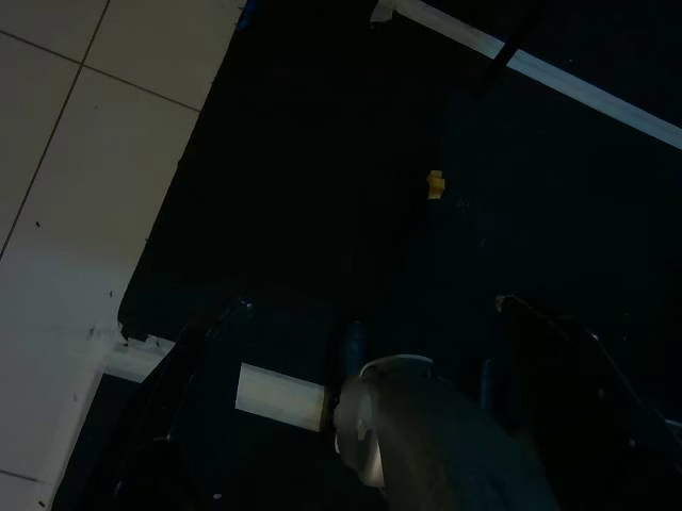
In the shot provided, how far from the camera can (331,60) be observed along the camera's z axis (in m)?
0.697

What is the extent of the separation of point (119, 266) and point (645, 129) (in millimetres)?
924

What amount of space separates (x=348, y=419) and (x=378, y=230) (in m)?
0.377

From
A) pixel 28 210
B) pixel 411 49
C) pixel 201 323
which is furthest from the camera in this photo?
pixel 411 49

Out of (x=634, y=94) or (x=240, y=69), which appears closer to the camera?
(x=240, y=69)

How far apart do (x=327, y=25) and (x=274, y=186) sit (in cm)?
27.6

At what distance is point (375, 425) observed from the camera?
29.1 cm

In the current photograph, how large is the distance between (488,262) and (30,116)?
738 mm

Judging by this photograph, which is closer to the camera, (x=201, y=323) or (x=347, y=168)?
(x=201, y=323)

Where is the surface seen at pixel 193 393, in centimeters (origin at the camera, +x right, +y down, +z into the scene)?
(-2.7, 2.4, 7.5)

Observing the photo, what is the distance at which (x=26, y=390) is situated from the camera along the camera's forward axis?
2.006 ft

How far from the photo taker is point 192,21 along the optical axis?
66.8cm

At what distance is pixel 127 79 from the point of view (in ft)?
2.137

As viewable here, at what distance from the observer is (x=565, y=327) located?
0.088 meters

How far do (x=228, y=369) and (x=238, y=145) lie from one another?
63.1 cm

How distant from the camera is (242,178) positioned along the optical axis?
26.50 inches

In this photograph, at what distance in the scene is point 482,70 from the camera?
73.4 centimetres

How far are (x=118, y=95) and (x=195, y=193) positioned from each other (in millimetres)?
186

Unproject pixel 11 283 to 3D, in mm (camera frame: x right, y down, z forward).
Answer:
(-486, 42, 612)

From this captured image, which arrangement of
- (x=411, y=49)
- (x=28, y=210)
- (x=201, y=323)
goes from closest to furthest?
(x=201, y=323), (x=28, y=210), (x=411, y=49)

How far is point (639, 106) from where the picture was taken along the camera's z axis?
31.11 inches

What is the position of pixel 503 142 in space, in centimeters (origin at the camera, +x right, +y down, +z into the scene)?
(25.8, -19.1, 74.0)
